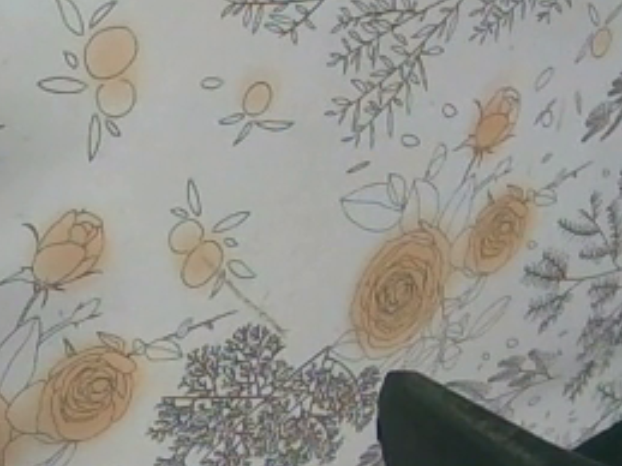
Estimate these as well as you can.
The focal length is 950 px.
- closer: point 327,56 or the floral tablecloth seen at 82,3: floral tablecloth seen at 82,3
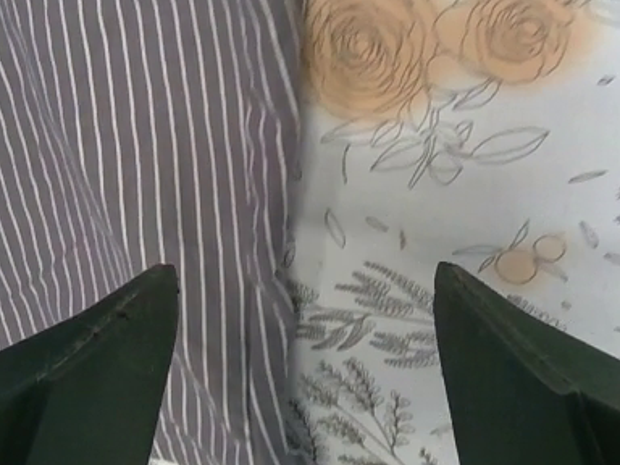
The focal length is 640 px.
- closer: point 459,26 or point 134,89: point 459,26
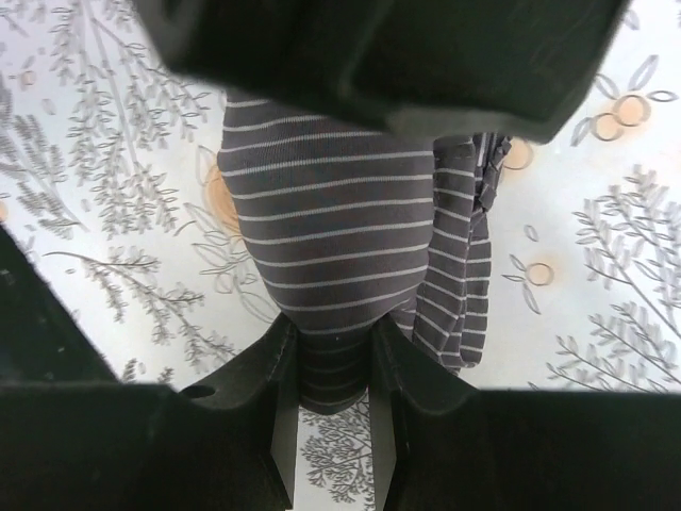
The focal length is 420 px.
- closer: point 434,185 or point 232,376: point 232,376
